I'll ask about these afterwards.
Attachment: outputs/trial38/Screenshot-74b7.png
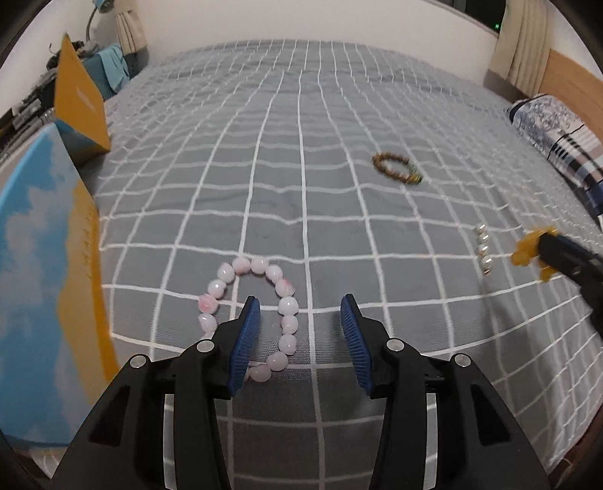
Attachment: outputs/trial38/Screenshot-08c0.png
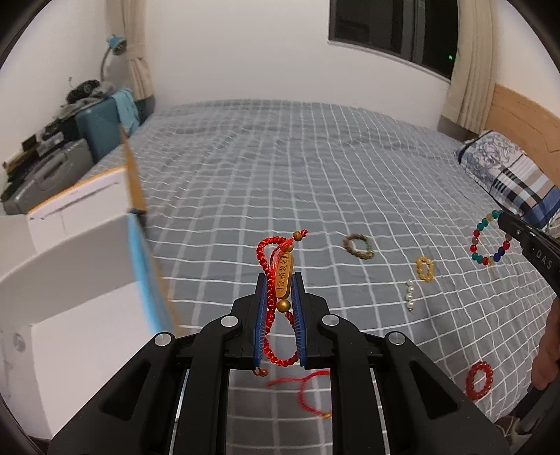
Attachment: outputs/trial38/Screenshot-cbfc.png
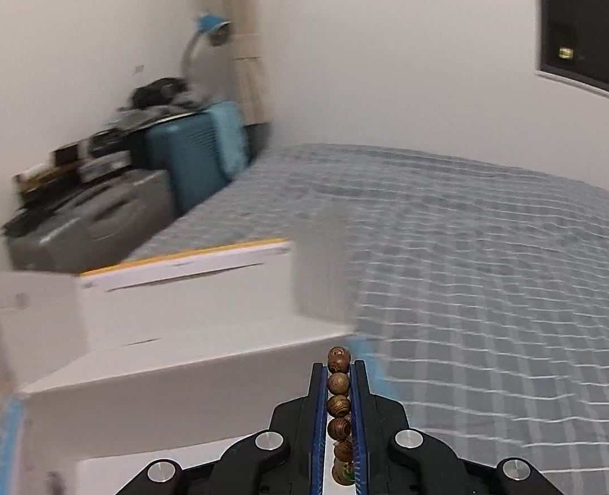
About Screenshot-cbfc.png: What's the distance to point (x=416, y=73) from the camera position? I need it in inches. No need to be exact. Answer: 40
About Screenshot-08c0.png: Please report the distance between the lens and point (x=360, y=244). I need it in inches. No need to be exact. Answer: 14
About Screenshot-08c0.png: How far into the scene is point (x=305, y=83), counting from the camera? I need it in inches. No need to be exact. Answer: 36
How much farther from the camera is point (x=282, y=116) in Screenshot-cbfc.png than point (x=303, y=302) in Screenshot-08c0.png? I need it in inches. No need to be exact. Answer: 46
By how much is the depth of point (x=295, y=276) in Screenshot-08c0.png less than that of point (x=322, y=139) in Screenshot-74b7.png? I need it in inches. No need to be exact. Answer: 6
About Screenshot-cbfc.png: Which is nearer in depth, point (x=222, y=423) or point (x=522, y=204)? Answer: point (x=222, y=423)
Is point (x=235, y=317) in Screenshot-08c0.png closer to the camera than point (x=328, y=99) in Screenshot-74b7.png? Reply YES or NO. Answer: YES
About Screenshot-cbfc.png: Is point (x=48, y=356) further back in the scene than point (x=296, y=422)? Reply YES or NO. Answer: YES
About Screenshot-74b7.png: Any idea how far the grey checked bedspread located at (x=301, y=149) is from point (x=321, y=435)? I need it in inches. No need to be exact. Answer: 10
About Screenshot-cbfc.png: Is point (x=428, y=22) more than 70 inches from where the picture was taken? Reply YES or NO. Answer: NO
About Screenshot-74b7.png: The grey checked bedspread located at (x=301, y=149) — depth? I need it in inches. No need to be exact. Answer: 10
